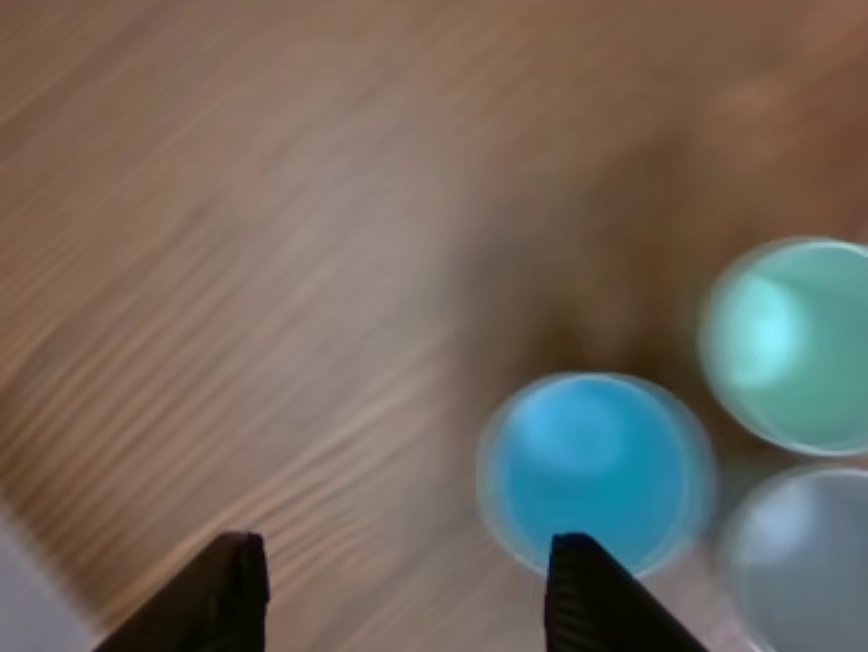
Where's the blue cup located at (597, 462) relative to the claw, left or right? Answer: right
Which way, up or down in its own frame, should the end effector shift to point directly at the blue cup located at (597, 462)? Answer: down
